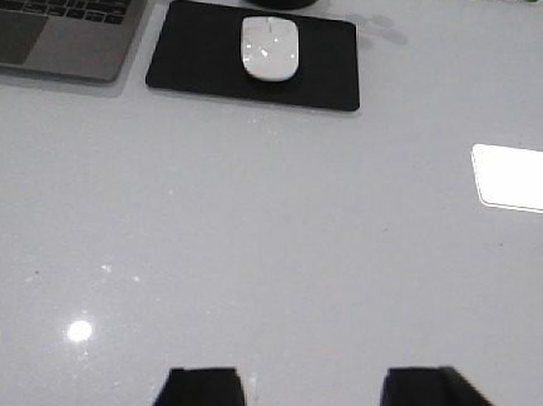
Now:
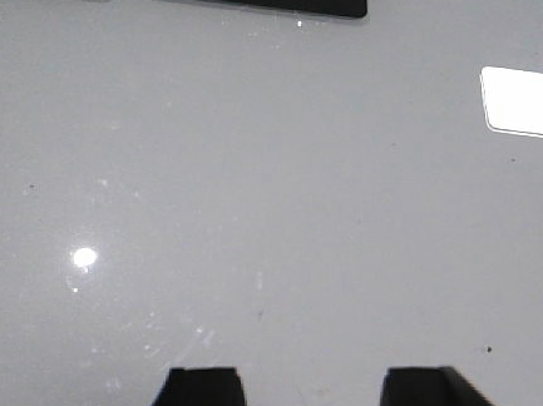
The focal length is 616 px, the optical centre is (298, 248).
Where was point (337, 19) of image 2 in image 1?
[331, 112]
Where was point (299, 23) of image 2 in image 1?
[295, 114]
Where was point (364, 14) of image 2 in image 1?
[356, 107]
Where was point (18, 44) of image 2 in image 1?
[29, 137]
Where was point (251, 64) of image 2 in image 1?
[250, 154]
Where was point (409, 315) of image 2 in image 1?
hidden
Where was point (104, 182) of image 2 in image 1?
[107, 268]
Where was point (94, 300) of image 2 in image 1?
[93, 385]
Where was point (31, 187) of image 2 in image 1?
[36, 273]
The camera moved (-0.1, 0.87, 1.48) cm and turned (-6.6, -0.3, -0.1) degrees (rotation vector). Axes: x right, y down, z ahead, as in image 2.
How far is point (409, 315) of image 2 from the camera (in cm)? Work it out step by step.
In image 1: hidden, so can't triangulate
Depth by eye ≈ 40.9 cm
